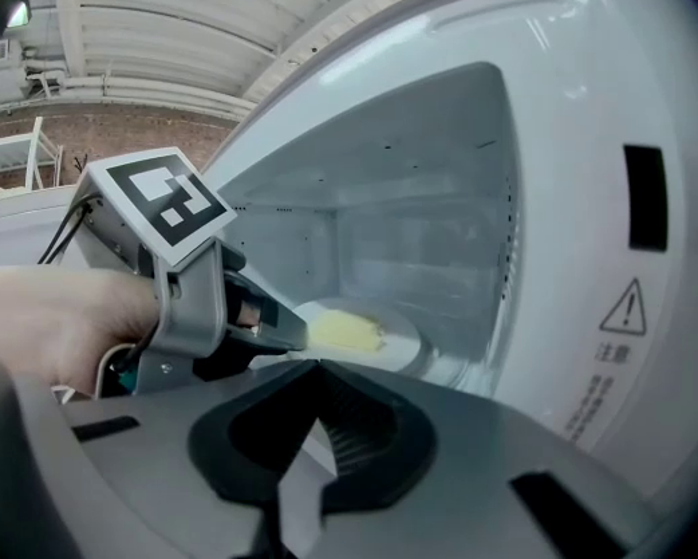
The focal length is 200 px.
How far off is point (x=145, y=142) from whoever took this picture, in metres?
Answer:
1.117 metres.
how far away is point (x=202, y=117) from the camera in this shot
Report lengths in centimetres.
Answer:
148.9 centimetres.
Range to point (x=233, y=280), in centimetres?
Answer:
11.9 centimetres.
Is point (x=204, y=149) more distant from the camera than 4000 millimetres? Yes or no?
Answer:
No.
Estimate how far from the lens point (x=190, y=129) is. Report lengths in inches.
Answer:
56.5 inches.
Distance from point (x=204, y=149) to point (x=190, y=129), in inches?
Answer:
11.2 inches.
